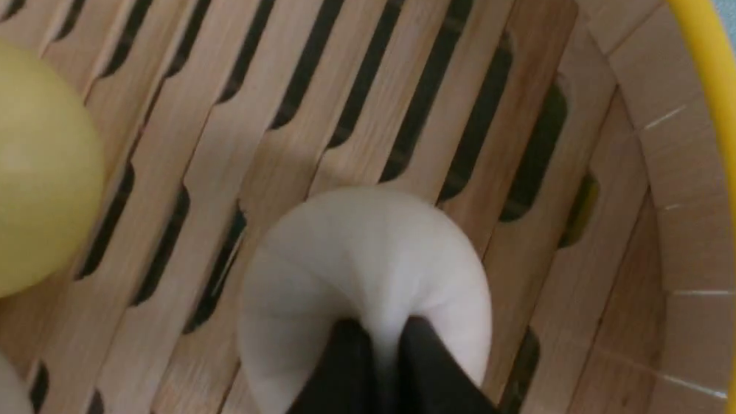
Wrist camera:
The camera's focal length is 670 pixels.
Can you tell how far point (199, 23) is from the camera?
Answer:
166 millimeters
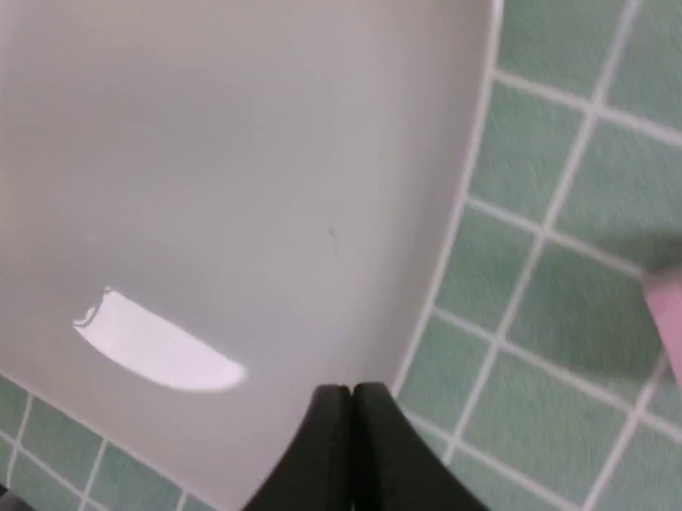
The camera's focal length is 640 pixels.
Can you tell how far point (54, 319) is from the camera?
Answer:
318 millimeters
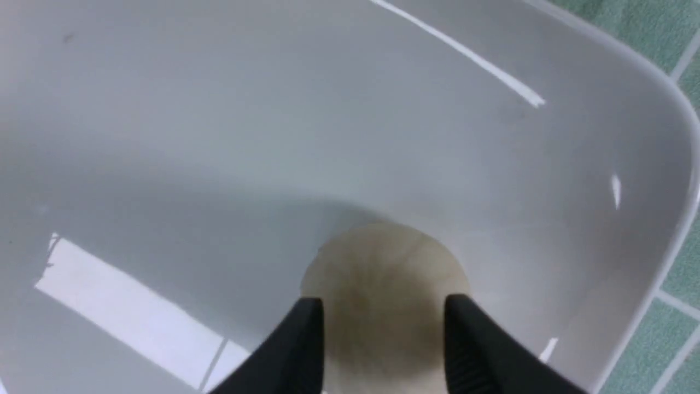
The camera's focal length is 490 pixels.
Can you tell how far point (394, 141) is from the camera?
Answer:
163 millimeters
